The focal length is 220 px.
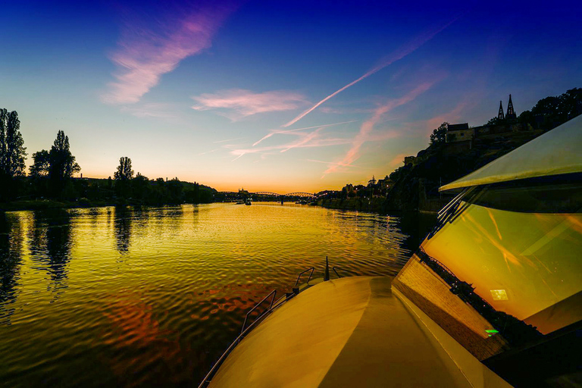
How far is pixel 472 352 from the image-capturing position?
2707 mm

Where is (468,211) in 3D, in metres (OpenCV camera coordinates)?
(3.19, 0.31, 3.89)

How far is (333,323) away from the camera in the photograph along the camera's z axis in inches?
161

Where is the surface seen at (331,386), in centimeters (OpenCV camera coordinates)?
(46, 219, 248)

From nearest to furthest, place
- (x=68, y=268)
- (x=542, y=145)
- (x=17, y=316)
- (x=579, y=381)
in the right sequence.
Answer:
(x=579, y=381)
(x=542, y=145)
(x=17, y=316)
(x=68, y=268)

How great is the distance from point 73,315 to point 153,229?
34.4 m

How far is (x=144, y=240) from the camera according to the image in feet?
99.0

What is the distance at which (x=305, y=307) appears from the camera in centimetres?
568

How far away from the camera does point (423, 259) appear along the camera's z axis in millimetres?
4262

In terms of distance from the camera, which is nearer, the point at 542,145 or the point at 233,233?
the point at 542,145

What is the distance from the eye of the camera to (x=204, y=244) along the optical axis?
1110 inches

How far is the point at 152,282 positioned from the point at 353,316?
15.5 m

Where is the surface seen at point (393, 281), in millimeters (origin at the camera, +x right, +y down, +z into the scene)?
(2390, 2037, 5051)

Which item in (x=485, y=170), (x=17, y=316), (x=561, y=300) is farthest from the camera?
(x=17, y=316)

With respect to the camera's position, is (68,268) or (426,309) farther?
(68,268)

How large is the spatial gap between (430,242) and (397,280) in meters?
1.13

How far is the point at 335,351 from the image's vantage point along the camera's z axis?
119 inches

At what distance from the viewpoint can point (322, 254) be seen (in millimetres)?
24109

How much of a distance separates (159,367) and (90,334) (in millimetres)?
4232

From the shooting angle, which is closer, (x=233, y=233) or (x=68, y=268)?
(x=68, y=268)

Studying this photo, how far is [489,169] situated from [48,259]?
3148cm

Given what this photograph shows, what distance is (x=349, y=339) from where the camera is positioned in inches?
124

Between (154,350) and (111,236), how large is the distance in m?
32.8
